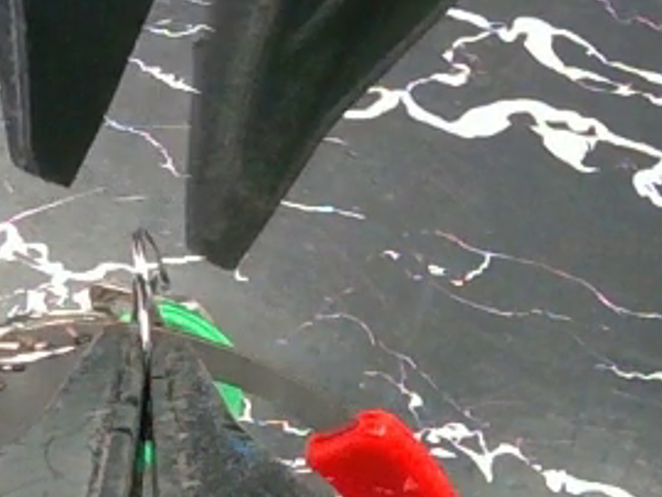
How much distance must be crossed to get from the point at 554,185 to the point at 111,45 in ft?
0.66

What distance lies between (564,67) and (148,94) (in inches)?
5.63

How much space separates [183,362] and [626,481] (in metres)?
0.20

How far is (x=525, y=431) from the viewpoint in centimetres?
29.8

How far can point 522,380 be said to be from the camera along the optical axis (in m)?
0.31

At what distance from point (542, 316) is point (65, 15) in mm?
193

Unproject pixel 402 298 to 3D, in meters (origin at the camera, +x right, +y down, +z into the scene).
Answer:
(0.019, 0.015, 0.317)

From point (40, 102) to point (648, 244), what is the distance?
22.3cm

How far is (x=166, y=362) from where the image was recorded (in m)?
0.13

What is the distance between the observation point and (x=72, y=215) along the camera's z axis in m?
0.32

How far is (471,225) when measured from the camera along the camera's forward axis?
0.34 meters

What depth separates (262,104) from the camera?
0.485 feet

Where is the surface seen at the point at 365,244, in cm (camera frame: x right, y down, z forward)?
(0.9, -0.1, 32.7)

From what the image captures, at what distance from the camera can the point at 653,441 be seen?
30.1 centimetres

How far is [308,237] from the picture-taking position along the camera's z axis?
1.069 feet

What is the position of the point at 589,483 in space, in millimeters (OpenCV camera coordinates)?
(65, 61, 291)

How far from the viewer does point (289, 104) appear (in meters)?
0.15
